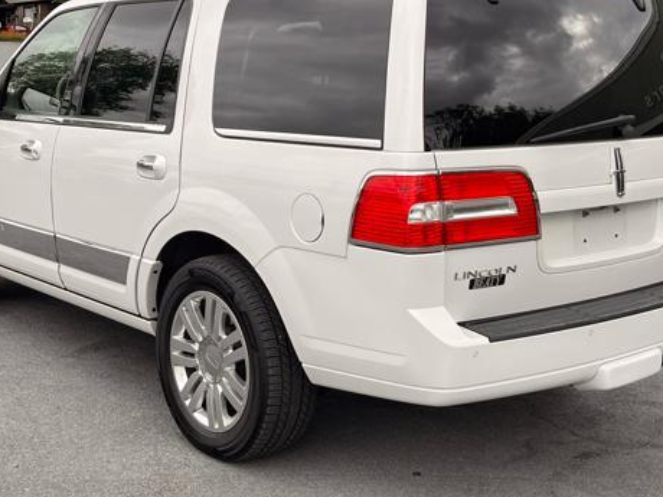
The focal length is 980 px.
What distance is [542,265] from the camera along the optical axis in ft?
11.2

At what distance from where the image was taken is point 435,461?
3.96 metres

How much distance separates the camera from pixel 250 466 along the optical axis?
152 inches

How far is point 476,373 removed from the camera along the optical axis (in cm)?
321

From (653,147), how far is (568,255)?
23.7 inches

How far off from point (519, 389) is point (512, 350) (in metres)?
0.15

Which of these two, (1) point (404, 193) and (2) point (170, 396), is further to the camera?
(2) point (170, 396)

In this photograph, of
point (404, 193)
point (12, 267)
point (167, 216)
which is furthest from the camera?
point (12, 267)

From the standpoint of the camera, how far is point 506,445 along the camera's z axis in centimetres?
413

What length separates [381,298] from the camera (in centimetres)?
323

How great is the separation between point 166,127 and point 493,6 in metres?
1.45

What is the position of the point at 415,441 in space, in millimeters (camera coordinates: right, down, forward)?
(352, 808, 4150)

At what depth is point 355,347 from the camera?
3.34 meters

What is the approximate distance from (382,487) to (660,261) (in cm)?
139

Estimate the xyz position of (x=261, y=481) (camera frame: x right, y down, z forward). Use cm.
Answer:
(-27, 88, 374)

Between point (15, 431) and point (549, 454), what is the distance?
2.21 meters

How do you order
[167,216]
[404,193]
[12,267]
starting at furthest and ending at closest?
1. [12,267]
2. [167,216]
3. [404,193]

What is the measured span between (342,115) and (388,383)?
92 centimetres

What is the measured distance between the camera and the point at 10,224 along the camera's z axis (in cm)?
503

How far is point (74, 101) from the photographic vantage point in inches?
182

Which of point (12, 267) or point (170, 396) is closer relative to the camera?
point (170, 396)

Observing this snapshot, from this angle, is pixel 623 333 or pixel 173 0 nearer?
pixel 623 333

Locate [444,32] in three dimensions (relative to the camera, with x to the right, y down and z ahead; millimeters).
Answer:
(377, -721, 3268)
